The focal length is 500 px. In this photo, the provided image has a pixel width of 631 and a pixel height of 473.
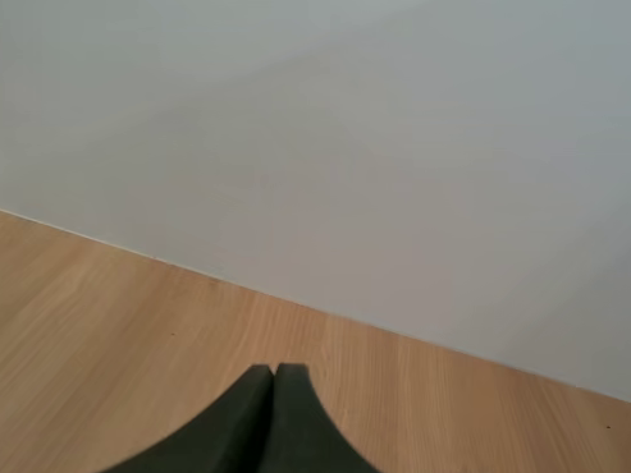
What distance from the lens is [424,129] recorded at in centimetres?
45.0

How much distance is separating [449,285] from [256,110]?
266mm

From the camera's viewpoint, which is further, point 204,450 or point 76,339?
point 76,339

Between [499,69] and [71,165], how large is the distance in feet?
1.40

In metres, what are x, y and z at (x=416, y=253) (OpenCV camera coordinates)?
(0.105, 0.018, 0.511)

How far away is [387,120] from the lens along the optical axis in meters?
0.45

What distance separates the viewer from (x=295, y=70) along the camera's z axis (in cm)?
44.1

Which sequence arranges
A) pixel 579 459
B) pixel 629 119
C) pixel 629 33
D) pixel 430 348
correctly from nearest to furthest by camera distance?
pixel 629 33
pixel 629 119
pixel 579 459
pixel 430 348

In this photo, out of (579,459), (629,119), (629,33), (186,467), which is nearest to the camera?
(186,467)

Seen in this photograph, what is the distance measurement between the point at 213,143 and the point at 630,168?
1.275ft

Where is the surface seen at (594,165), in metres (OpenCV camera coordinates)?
(0.255, -0.065, 0.443)

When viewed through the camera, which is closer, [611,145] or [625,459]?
[611,145]

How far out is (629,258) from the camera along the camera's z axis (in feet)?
1.58

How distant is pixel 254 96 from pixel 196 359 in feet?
0.80

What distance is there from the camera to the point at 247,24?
429 millimetres

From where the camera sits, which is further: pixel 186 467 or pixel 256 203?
pixel 256 203

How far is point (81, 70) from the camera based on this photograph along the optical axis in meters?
0.47

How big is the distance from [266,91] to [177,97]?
8.6 cm

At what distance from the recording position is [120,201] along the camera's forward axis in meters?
0.53

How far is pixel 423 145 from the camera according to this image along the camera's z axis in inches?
17.96

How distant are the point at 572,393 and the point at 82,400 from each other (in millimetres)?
505

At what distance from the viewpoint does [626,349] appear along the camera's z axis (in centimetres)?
53.1

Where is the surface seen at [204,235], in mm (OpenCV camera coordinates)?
(-119, 0, 536)
